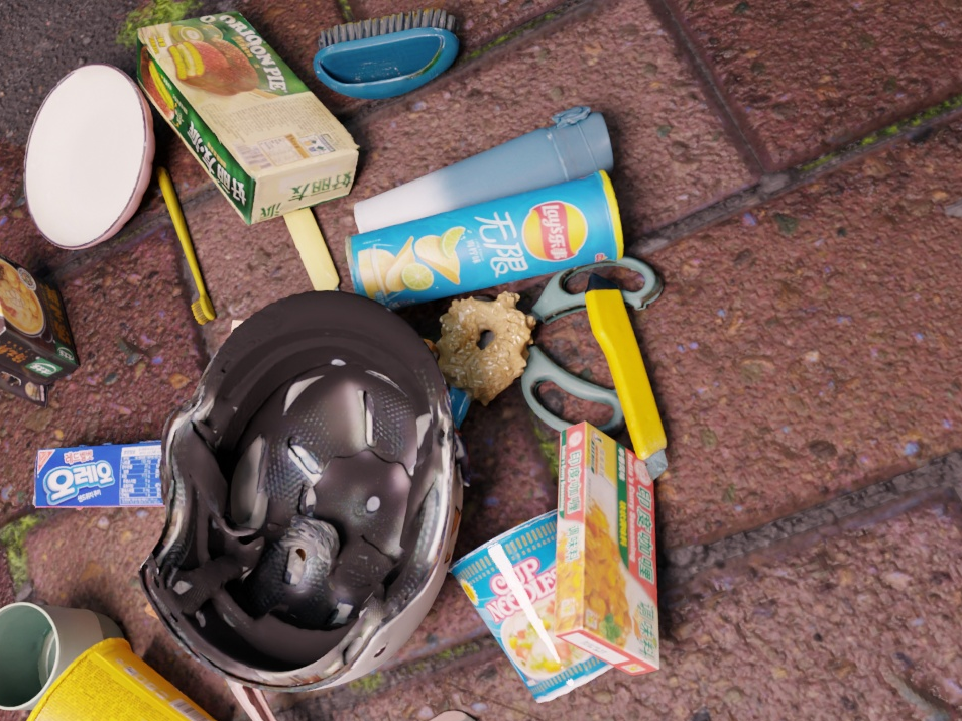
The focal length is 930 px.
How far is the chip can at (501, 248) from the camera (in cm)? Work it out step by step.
Edge pixels: (351, 279), (619, 213)
True span parallel to the image plane ≈ 22.1 cm
Span in pixels = √((619 − 351)² + (279 − 213)²) = 276 px
Depth = focal length × true span ÷ span in pixels = 930 × 22.1 ÷ 276 = 74.5 cm
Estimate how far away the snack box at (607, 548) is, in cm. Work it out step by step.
Edge pixels: (600, 431), (607, 663)
True span parallel to the image plane ≈ 15.9 cm
Span in pixels = √((607 − 600)² + (663 − 431)²) = 232 px
Depth = focal length × true span ÷ span in pixels = 930 × 15.9 ÷ 232 = 63.7 cm
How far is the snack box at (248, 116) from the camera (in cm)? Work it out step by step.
Edge pixels: (171, 22), (318, 204)
True span parallel to the image plane ≈ 22.3 cm
Span in pixels = √((318 − 171)² + (204 − 22)²) = 234 px
Depth = focal length × true span ÷ span in pixels = 930 × 22.3 ÷ 234 = 88.6 cm
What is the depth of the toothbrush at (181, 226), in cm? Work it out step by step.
Edge pixels: (157, 169), (206, 322)
True span parallel to the image plane ≈ 16.0 cm
Span in pixels = √((206 − 157)² + (322 − 169)²) = 161 px
Depth = focal length × true span ÷ span in pixels = 930 × 16.0 ÷ 161 = 92.4 cm
